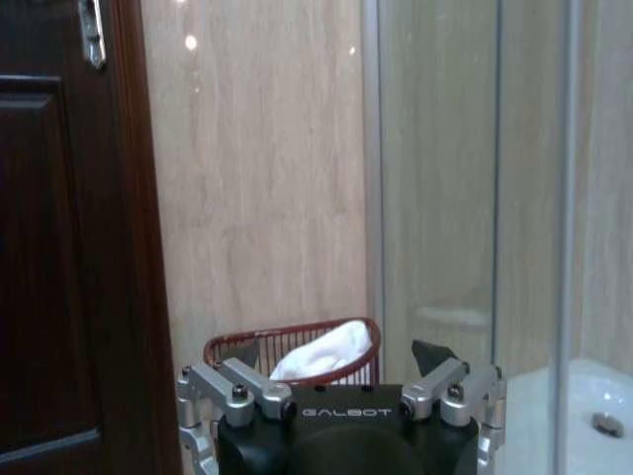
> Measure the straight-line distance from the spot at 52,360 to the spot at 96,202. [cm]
28.4 cm
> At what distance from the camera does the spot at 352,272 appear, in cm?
81.2 cm
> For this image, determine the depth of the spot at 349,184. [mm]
795 mm
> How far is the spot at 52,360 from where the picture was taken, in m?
0.707 m
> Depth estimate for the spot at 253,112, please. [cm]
73.1 cm
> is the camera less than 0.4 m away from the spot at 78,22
no
